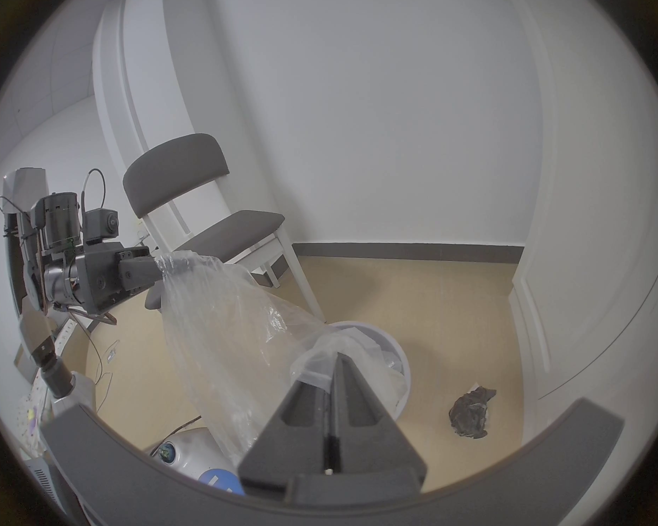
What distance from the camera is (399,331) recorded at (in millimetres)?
562

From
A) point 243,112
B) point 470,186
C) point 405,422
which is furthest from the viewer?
point 243,112

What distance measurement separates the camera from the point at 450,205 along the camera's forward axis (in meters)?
0.595

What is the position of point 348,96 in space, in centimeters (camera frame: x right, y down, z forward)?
(7.0, -57.9, 49.4)

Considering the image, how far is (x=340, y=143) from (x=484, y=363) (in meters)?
0.882

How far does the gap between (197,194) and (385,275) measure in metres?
0.972

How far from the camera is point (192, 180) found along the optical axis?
0.525m

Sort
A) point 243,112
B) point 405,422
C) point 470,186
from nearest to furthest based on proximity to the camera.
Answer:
point 405,422
point 470,186
point 243,112

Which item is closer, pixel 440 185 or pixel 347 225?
pixel 440 185

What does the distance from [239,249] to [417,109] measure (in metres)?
0.675

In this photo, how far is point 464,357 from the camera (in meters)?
0.419

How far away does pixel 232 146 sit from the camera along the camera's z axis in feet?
2.171

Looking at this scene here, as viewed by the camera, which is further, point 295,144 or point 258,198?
point 258,198

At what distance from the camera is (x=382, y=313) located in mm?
640

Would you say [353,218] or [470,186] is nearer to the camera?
[470,186]

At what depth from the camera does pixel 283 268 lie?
1006 millimetres

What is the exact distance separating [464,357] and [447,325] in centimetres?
12.3

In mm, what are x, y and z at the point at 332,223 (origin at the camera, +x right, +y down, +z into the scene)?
(19, -191, 879)

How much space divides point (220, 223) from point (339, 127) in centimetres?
56.1

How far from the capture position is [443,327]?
51.7 cm

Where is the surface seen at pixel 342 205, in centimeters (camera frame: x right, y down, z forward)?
(6.0, -25.7, 79.4)

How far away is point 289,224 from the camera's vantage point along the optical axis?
3.284 feet

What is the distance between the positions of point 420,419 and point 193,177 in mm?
1019
